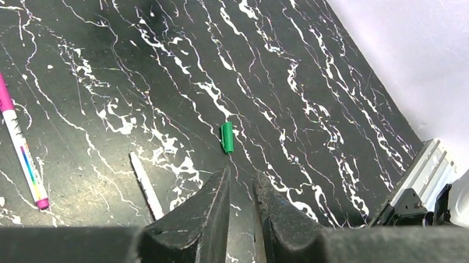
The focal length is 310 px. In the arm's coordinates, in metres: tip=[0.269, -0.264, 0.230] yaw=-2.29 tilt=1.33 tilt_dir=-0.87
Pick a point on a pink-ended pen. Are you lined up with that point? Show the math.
Pink-ended pen: pixel (32, 174)
Spot straight below the gripper: (135, 227)
Gap right in the picture ≈ -0.102 m
Gap up in the picture ≈ 0.039 m
Picture right, in the arm's axes = (cos(yaw), sin(yaw)) = (cos(-2.29), sin(-2.29)) = (-0.659, -0.752)
Picture up, in the arm's axes = (-sin(yaw), cos(yaw)) = (0.752, -0.659)
Move = gap right × picture right + gap up × picture up = -0.102 × (-0.659, -0.752) + 0.039 × (0.752, -0.659) = (0.097, 0.051) m
Goal = tip + move = (0.269, -0.264) + (0.097, 0.051) = (0.366, -0.213) m
Distance to move = √(0.097² + 0.051²) = 0.110 m
Lined up (within 0.02 m)? 0.110 ≥ 0.02, so no
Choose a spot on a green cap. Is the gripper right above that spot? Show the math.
Green cap: pixel (227, 134)
Spot straight below the gripper: (135, 227)
Gap right in the picture ≈ 0.099 m
Gap up in the picture ≈ 0.127 m
Picture right, in the arm's axes = (cos(yaw), sin(yaw)) = (cos(-2.29), sin(-2.29)) = (-0.659, -0.752)
Picture up, in the arm's axes = (-sin(yaw), cos(yaw)) = (0.752, -0.659)
Move = gap right × picture right + gap up × picture up = 0.099 × (-0.659, -0.752) + 0.127 × (0.752, -0.659) = (0.030, -0.158) m
Goal = tip + move = (0.269, -0.264) + (0.030, -0.158) = (0.299, -0.422) m
Distance to move = √(0.030² + (-0.158)²) = 0.161 m
Lined up (within 0.02 m)? 0.161 ≥ 0.02, so no
